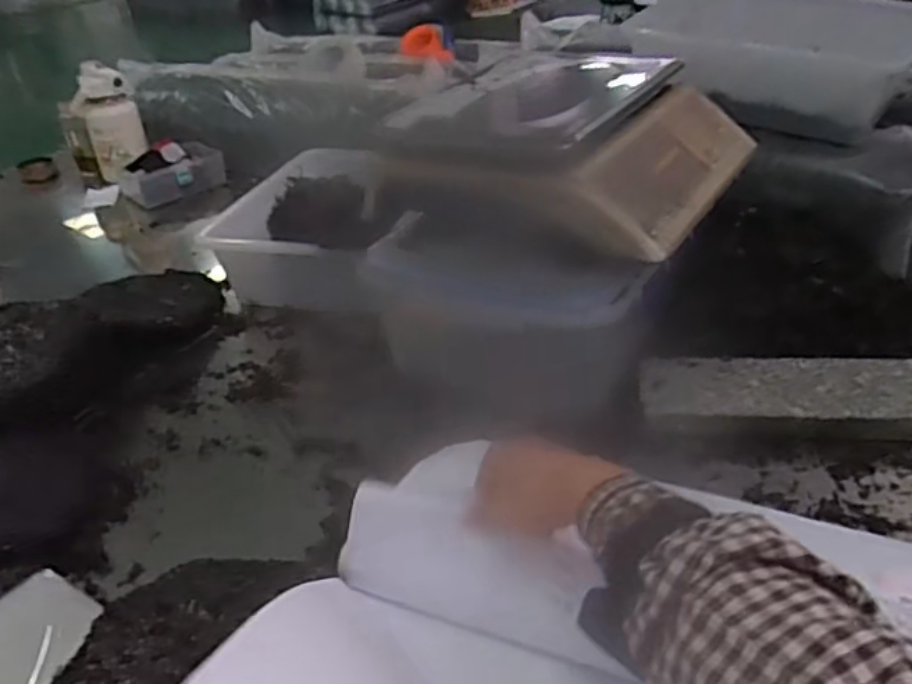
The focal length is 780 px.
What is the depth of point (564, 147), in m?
0.809
